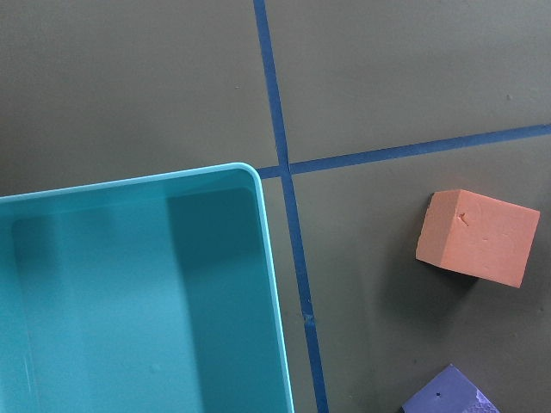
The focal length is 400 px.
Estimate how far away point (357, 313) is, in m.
0.358
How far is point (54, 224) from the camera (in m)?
0.353
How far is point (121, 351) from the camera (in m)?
0.356
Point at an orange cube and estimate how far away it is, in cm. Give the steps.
Pixel: (477, 236)
Edges: (466, 274), (487, 197)
Apparent span = √((487 − 466)² + (274 − 197)²) = 80 px
True span ≈ 6.0 cm
Distance = focal length × true span ÷ apparent span = 400 × 6.0 ÷ 80 = 30.0 cm
